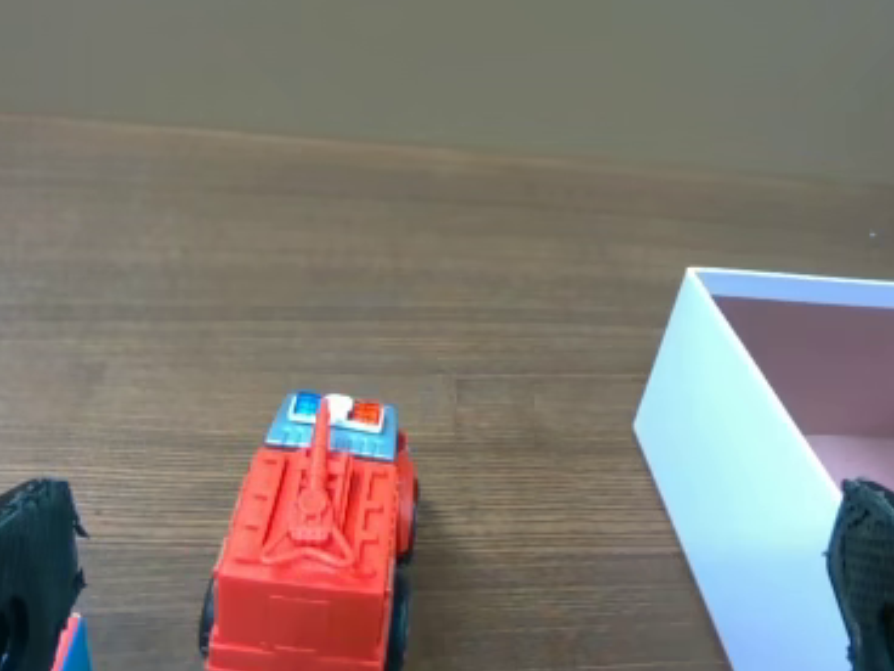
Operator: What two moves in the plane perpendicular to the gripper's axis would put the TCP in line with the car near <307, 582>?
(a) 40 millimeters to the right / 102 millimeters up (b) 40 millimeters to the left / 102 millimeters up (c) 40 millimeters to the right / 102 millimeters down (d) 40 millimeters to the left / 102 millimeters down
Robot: d
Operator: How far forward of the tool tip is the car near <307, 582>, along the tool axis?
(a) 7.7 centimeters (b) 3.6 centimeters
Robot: a
